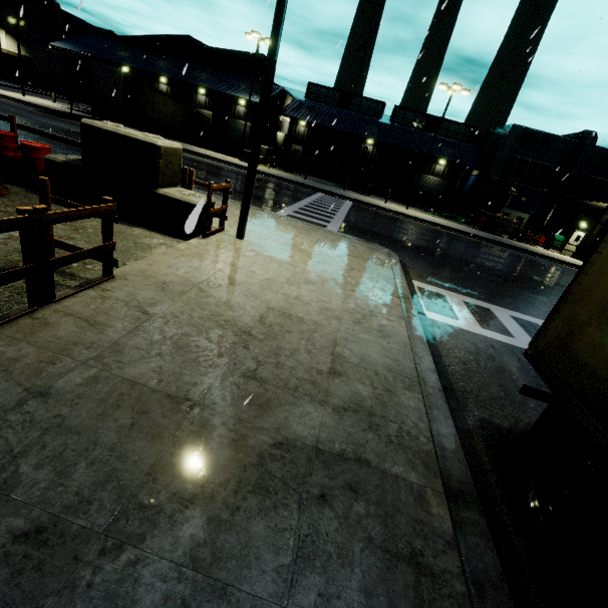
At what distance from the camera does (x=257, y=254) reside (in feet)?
25.2

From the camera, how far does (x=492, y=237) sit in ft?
90.2

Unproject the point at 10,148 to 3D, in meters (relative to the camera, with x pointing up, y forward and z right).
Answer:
(4.00, 8.18, -7.58)

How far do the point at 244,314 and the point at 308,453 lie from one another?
253 cm

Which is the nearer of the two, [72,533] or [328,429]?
[72,533]

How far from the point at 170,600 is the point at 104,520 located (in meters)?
0.66

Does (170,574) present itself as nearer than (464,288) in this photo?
Yes

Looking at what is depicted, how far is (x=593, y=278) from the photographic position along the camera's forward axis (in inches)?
134

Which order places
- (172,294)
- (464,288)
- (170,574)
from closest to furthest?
(170,574)
(172,294)
(464,288)

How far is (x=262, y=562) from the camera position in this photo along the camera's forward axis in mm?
2122

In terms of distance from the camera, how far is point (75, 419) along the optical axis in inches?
105

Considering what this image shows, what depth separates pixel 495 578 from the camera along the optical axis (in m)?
2.41

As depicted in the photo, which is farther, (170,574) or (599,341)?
(599,341)

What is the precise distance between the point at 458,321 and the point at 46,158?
10608 millimetres

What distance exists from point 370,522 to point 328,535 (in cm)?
39

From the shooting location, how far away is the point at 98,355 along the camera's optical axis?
3386 mm

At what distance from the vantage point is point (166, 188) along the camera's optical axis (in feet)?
25.1

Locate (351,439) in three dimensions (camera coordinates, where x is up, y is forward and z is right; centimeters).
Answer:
(-139, 328, 48)

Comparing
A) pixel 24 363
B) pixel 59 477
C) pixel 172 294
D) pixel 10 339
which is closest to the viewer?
pixel 59 477

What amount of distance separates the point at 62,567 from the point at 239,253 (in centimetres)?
620

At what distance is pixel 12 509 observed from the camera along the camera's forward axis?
6.59 ft

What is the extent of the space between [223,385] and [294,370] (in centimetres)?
95

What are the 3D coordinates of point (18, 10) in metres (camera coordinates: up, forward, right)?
(56.59, 61.35, -55.10)
